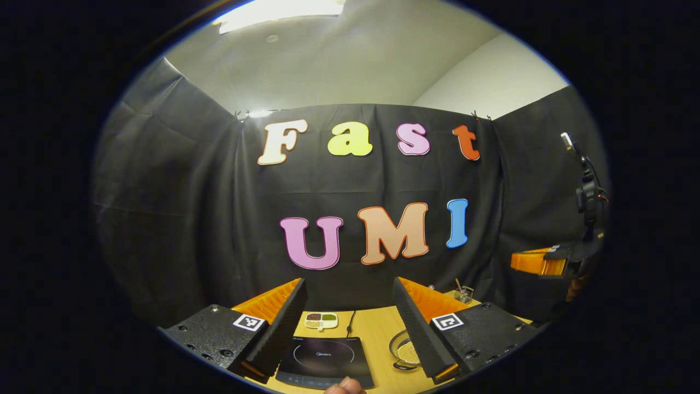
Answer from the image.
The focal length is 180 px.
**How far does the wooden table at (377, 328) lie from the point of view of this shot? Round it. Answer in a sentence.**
The depth of the wooden table at (377, 328) is 56 centimetres.

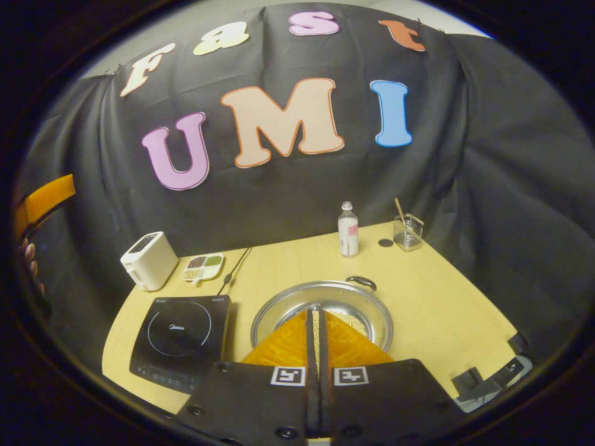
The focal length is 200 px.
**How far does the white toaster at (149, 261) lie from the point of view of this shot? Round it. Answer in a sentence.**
The depth of the white toaster at (149, 261) is 54 centimetres.

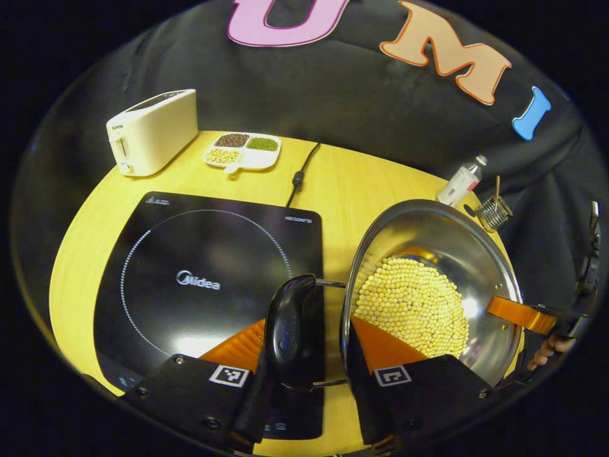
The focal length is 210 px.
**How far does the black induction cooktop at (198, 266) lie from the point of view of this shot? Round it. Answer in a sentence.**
The depth of the black induction cooktop at (198, 266) is 19 centimetres.

